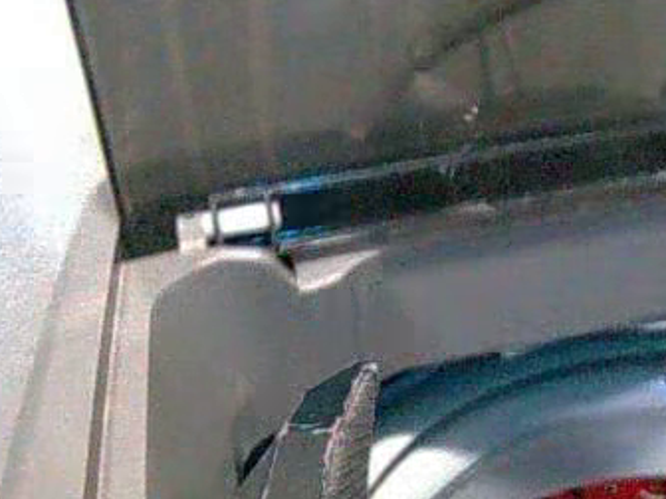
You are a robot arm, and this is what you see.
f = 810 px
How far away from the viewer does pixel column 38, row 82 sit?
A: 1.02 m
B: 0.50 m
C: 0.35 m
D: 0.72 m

B

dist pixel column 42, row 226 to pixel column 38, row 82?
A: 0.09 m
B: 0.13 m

A

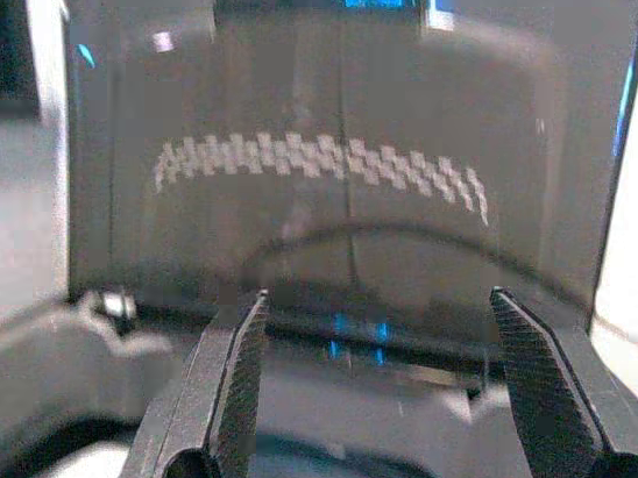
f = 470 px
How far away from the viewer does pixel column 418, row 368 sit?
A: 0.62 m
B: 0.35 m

B

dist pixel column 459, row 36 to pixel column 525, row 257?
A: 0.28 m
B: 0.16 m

B

